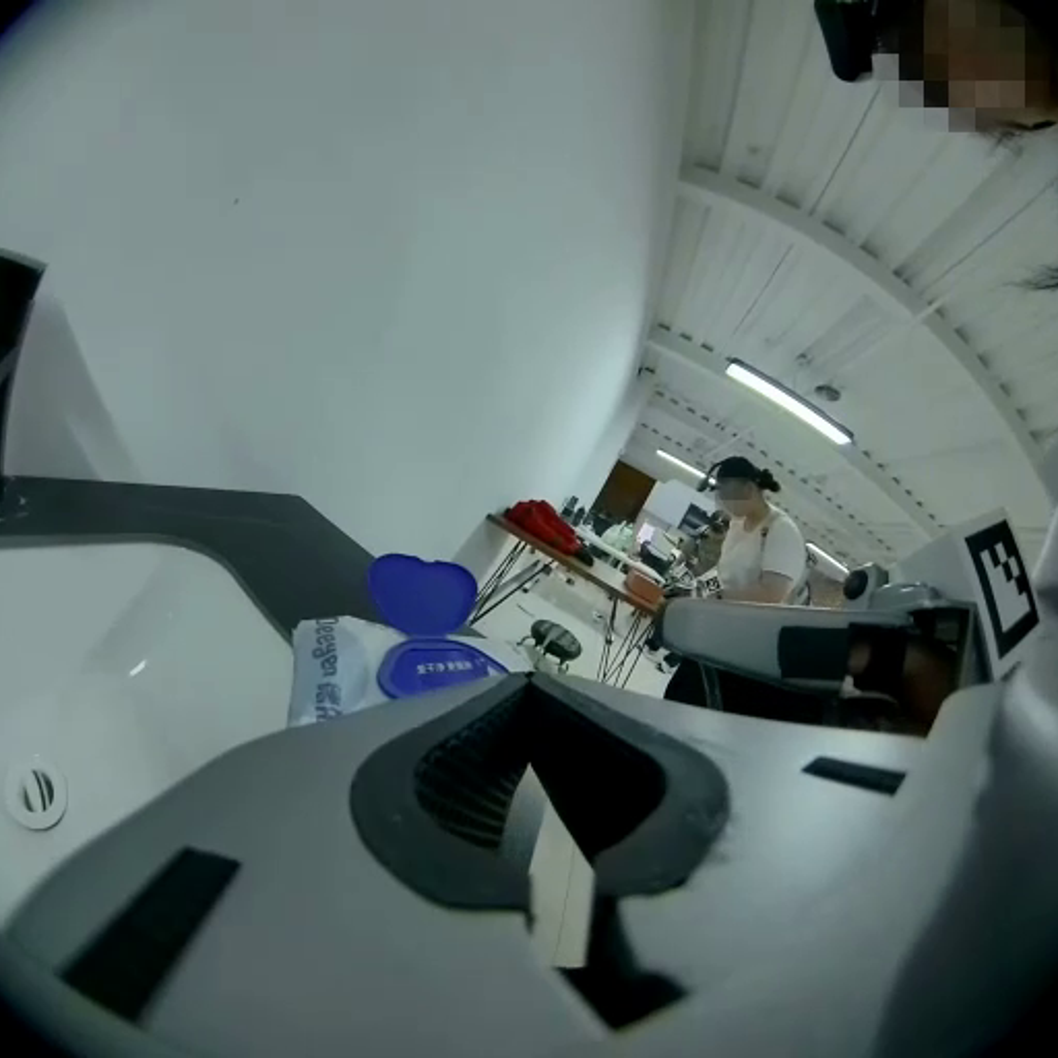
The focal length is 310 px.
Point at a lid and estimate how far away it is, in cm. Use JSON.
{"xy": [422, 596], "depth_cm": 27.7}
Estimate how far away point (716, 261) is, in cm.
161.8
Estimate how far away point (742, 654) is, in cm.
10.0
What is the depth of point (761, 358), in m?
2.275
